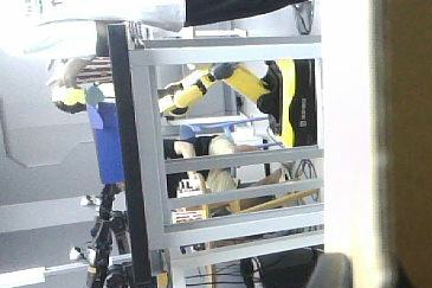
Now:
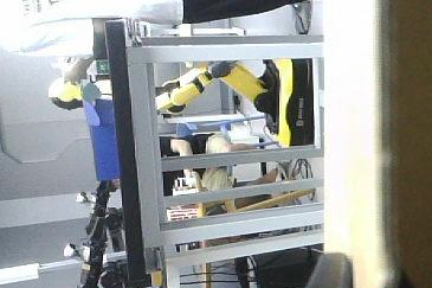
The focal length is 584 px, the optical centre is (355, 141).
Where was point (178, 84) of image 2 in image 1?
[180, 86]
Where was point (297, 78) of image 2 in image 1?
[299, 79]
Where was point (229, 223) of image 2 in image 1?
[233, 224]
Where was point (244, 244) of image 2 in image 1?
[249, 245]
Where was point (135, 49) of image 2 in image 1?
[137, 51]
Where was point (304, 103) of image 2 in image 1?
[307, 104]
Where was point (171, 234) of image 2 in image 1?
[175, 235]
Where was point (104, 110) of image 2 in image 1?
[108, 114]
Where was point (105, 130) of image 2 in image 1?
[109, 134]
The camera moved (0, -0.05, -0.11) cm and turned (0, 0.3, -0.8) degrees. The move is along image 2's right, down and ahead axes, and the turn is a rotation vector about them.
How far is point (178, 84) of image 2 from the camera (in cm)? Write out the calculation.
In image 1: (180, 86)
Lens distortion: small
Without the rotation = (180, 86) rotated by (0, -0.3, 0.8) degrees = (177, 83)
Disparity in x = 177 − 178 = -1 px, too small to triangulate
Depth by eye ≈ 352.8 cm
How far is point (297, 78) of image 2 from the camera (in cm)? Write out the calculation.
In image 1: (299, 79)
Lens distortion: small
Without the rotation = (299, 79) rotated by (0, -0.3, 0.8) degrees = (297, 78)
Disparity in x = 297 − 297 = 0 px, too small to triangulate
Depth by eye ≈ 285.3 cm
